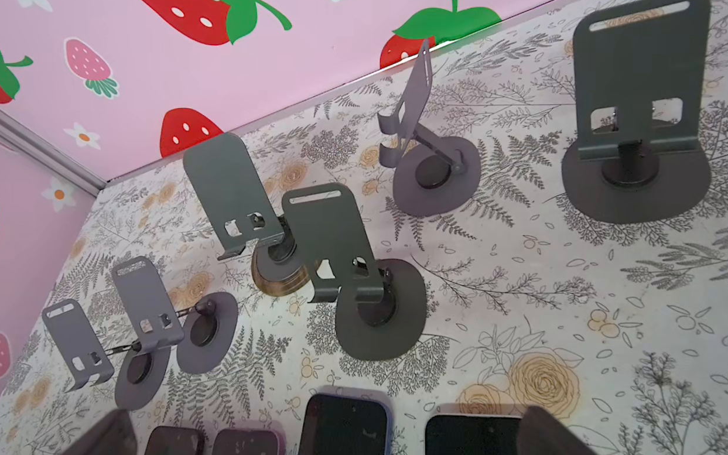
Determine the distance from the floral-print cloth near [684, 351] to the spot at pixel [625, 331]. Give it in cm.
2.7cm
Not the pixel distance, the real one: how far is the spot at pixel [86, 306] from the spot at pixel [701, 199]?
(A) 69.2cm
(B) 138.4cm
A
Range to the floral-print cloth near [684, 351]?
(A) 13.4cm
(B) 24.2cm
B
